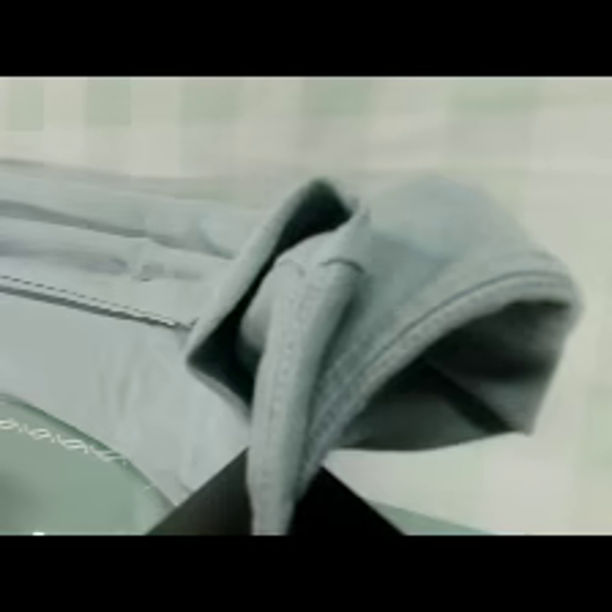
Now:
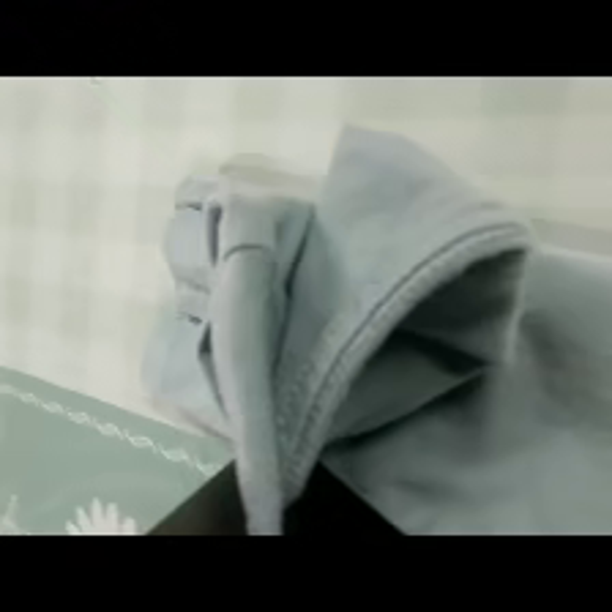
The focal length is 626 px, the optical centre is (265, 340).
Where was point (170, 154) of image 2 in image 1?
out of view
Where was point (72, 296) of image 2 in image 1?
out of view
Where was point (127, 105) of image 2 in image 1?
out of view
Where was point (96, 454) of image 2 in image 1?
out of view
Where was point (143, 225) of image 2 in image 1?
out of view
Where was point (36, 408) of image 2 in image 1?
out of view
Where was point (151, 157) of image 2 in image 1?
out of view
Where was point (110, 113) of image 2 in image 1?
out of view
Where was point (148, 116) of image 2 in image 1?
out of view
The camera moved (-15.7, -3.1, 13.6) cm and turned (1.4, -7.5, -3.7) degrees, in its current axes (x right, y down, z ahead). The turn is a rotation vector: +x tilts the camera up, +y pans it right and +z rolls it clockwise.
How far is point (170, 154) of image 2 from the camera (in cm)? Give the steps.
Match in image 1: out of view, so can't triangulate
Depth ≈ 42.0 cm
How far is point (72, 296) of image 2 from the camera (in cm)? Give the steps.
Match in image 1: out of view, so can't triangulate
Depth ≈ 49.3 cm
